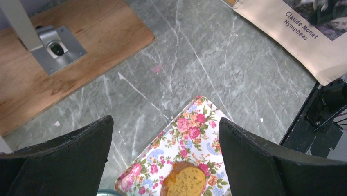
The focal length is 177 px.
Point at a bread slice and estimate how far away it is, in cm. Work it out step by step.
Pixel: (186, 181)
Endpoints: (165, 178), (205, 178)
Size in pixels = 205 - 165 = 40 px
Physical size ~ 8.8 cm
Depth = focal length * physical size / size in pixels = 177 * 8.8 / 40 = 38.9 cm
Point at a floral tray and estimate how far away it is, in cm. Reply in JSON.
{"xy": [192, 122], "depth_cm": 43.7}
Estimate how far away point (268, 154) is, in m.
0.074
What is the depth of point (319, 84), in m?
0.539
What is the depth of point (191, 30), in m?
0.517
